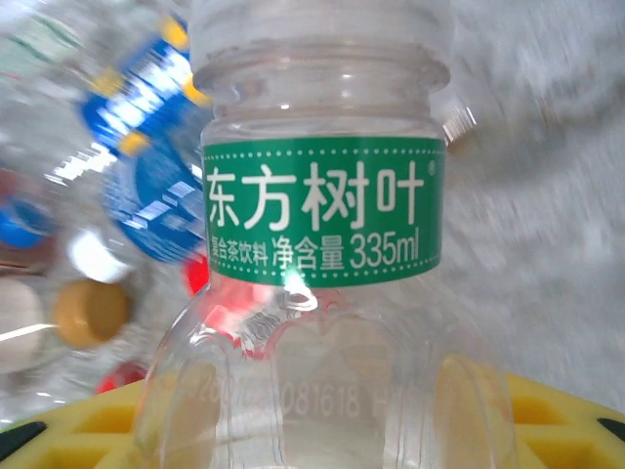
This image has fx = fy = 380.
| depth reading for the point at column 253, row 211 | 3 inches |
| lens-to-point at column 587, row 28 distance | 8 inches |
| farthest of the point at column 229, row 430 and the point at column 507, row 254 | The point at column 507, row 254 |
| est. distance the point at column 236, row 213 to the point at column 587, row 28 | 9 inches |
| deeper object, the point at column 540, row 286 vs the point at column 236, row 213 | The point at column 540, row 286 |
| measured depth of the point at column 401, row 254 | 3 inches |
